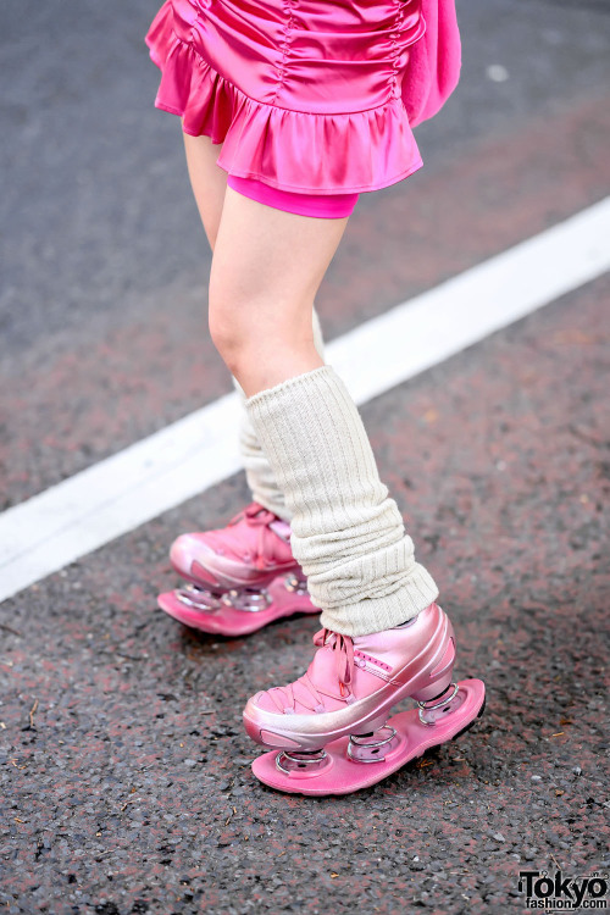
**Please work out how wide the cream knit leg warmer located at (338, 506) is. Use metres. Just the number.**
0.11

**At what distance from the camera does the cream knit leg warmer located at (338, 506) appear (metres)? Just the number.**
1.63

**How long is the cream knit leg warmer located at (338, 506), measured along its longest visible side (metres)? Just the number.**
0.29

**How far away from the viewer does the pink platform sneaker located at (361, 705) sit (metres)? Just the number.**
1.67

